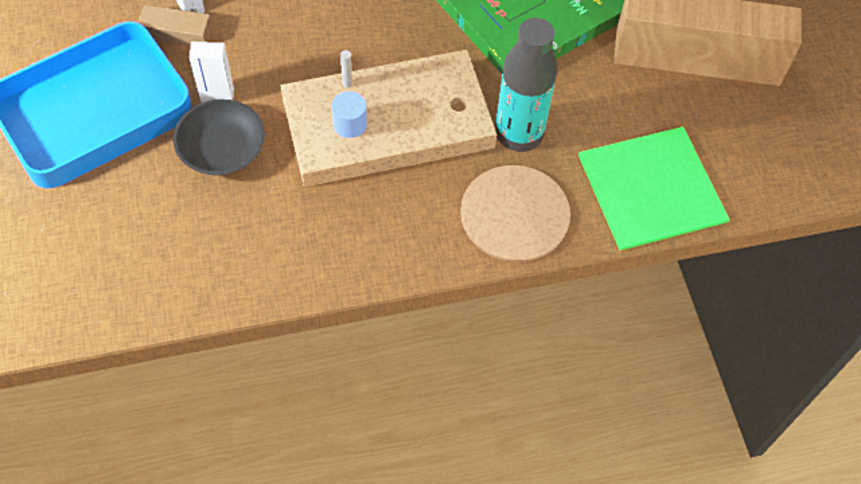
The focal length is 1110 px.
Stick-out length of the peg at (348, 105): 30 mm
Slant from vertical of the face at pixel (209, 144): 90°
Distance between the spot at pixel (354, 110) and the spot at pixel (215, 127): 142 mm
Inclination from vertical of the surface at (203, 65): 1°
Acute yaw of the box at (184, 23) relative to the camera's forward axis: 83°
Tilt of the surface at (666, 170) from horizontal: 0°
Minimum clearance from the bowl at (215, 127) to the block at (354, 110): 24 mm
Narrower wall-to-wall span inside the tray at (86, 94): 113 mm
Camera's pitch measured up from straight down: 29°
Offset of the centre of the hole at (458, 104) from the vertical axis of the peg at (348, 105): 104 mm
